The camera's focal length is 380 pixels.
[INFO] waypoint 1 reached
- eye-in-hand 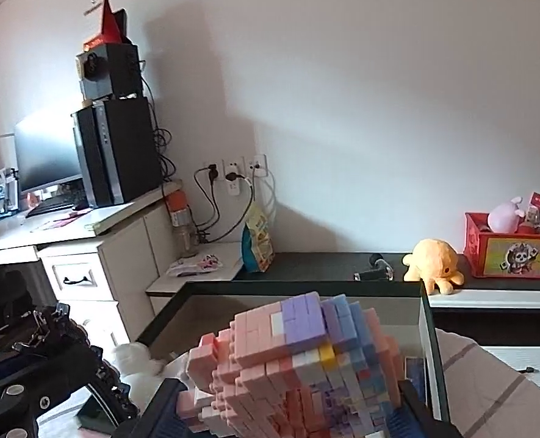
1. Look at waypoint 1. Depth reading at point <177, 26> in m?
around 1.30 meters
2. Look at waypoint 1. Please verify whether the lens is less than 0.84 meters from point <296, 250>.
no
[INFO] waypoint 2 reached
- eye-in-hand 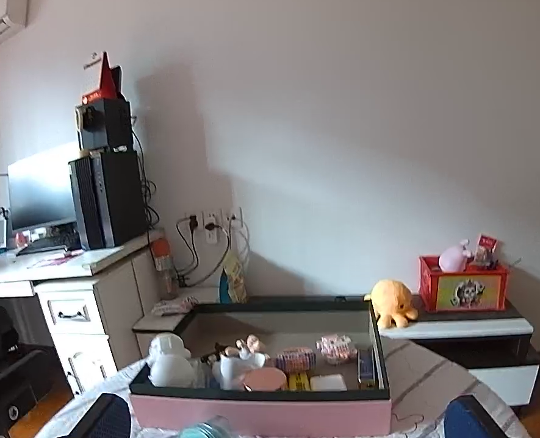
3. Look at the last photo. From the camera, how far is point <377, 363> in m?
around 0.41 meters
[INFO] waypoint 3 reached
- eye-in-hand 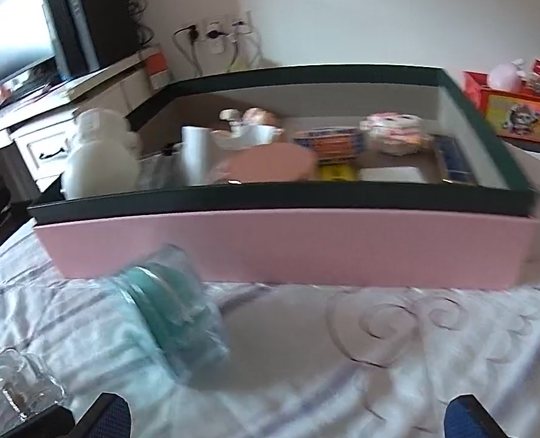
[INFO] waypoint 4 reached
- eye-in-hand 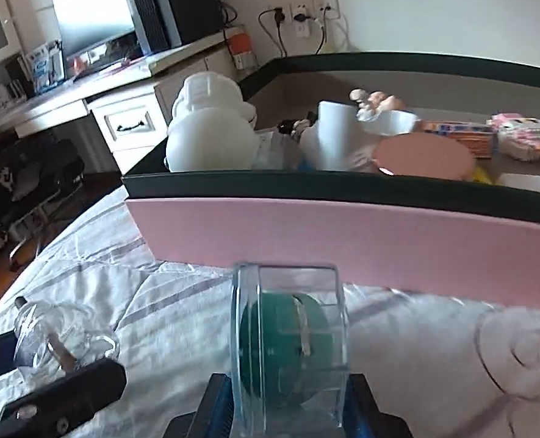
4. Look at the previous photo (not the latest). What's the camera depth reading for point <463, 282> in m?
around 0.17 meters
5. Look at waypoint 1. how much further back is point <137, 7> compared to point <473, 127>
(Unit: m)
around 0.19 meters
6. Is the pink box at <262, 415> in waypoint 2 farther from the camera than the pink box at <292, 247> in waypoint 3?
yes
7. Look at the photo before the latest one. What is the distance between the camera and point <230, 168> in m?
around 0.19 meters
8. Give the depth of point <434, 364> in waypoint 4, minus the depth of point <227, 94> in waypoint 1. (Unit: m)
-1.21 meters
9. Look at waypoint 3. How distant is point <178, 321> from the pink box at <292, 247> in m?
around 0.07 meters
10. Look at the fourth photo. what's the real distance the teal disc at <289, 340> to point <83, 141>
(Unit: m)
around 2.32 meters
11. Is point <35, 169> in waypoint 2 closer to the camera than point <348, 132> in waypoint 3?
no
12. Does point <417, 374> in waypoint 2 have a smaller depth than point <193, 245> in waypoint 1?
yes
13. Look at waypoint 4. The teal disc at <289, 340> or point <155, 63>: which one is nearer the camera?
the teal disc at <289, 340>
